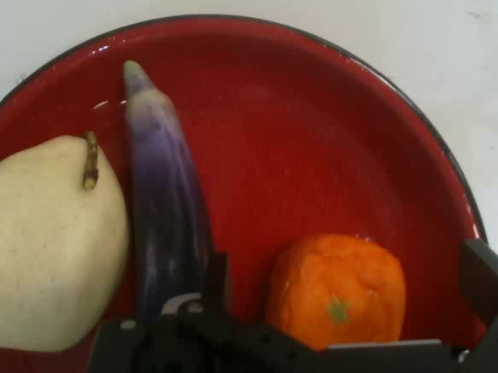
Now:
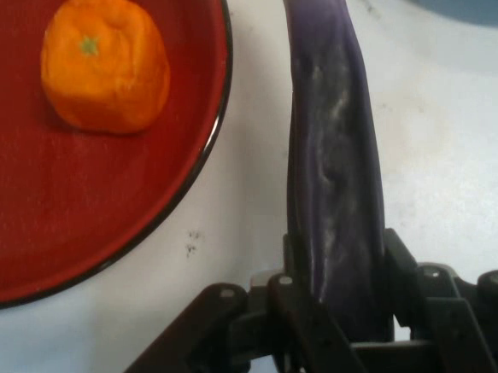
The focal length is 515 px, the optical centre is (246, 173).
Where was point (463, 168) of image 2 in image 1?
out of view
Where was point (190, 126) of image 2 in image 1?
out of view
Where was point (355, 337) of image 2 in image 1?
out of view
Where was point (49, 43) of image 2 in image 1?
[292, 302]
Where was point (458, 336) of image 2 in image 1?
on the gripper
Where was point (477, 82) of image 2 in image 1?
out of view
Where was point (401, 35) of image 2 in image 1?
out of view
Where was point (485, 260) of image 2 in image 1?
out of view
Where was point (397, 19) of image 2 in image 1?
out of view
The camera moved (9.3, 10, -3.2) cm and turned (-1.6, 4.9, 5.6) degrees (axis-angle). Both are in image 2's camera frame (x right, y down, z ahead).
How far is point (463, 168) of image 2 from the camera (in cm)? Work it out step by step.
Match in image 1: out of view, so can't triangulate
Estimated depth: about 27.2 cm
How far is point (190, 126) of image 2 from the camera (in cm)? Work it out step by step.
Match in image 1: out of view, so can't triangulate
Estimated depth: about 25.6 cm
